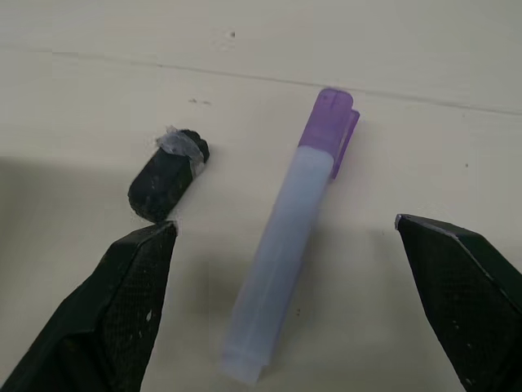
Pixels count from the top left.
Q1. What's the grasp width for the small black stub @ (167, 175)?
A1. Roughly 1.9 centimeters.

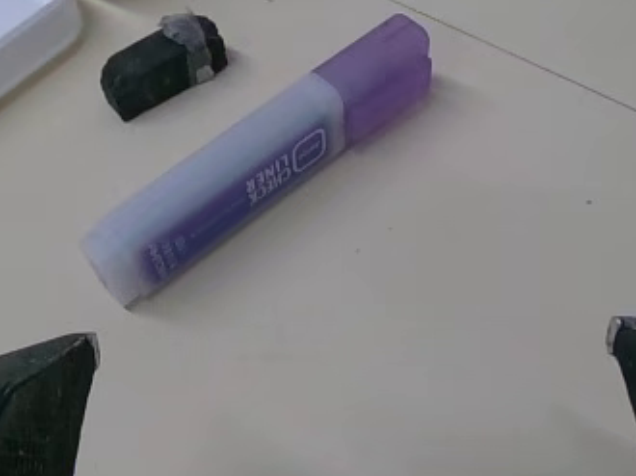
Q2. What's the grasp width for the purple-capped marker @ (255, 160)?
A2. Roughly 2.3 centimeters.

